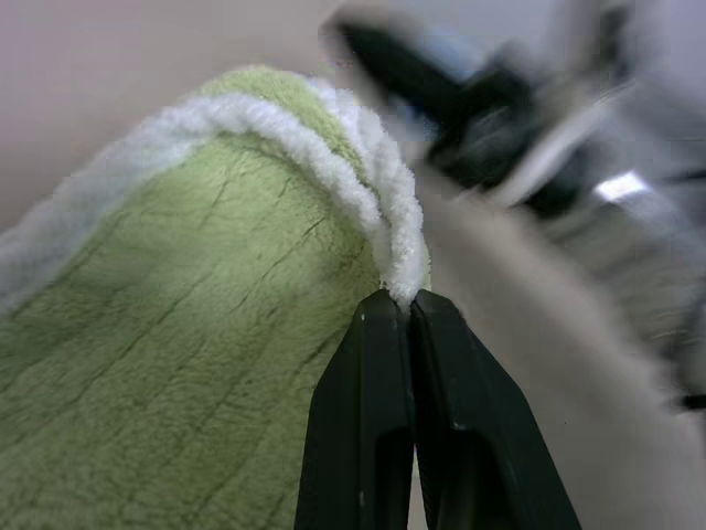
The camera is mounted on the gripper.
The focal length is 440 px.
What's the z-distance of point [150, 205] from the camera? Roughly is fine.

101mm

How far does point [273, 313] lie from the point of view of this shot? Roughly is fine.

103mm

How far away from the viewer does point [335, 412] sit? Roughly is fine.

64mm

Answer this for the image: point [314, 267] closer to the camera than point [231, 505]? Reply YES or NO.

NO

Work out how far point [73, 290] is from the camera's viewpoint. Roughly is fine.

94mm

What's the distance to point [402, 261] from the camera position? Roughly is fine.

88mm

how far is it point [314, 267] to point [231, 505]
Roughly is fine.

54mm

